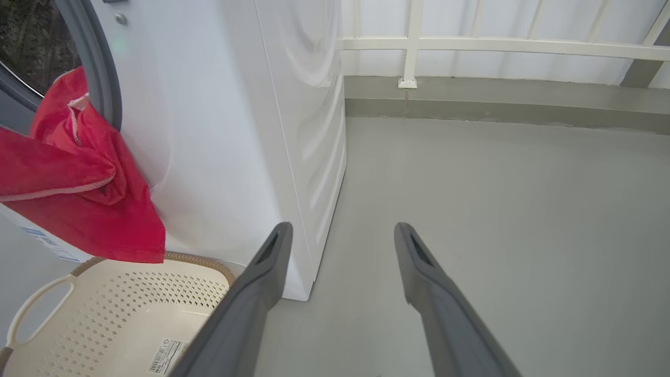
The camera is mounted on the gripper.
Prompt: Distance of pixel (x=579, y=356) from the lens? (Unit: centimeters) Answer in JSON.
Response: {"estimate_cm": 40.3}

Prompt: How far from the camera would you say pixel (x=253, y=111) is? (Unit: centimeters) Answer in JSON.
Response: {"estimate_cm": 22.3}

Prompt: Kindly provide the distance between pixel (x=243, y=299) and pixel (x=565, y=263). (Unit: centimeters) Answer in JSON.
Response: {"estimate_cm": 69.0}

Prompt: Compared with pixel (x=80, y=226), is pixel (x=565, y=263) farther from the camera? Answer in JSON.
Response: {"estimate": true}

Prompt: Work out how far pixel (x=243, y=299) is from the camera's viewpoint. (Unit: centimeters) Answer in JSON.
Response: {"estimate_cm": 7.2}

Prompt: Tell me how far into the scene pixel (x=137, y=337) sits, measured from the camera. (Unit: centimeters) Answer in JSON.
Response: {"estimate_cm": 47.2}

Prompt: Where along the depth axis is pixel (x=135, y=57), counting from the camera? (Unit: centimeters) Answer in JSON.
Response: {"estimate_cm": 21.8}

